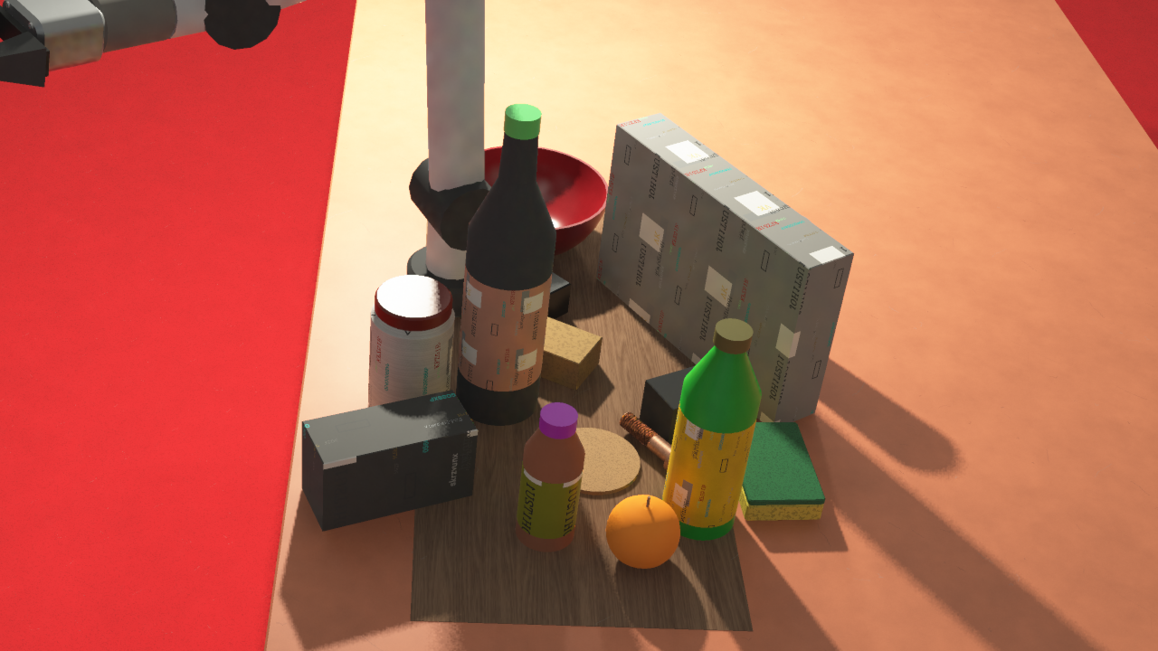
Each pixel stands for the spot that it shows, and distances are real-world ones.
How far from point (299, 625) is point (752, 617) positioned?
359 mm

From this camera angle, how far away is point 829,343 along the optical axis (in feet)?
4.736

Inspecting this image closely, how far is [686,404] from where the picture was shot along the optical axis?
1.276 m

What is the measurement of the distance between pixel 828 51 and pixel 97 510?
1.199 metres

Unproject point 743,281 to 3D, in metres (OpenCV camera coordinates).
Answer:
(0.149, -0.040, 1.440)

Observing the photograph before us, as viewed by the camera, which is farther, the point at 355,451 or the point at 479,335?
the point at 479,335

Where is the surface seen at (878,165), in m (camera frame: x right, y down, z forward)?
(0.360, -0.193, 1.900)

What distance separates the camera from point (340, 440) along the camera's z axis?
128.1 centimetres

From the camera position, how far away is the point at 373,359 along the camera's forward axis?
54.76 inches

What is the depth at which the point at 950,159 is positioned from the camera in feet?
6.330

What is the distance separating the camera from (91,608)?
6.823ft

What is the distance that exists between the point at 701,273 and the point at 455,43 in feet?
1.031

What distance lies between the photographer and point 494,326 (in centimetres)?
136.9

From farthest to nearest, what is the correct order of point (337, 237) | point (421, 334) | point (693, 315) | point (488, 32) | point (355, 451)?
point (488, 32) → point (337, 237) → point (693, 315) → point (421, 334) → point (355, 451)

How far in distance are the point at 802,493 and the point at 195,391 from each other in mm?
1348

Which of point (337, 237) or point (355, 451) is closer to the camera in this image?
point (355, 451)

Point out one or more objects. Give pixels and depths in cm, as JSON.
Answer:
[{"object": "jar", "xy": [410, 339], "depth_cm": 135.5}, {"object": "bottle", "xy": [507, 284], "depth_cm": 134.1}]

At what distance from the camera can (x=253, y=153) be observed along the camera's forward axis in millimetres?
3050
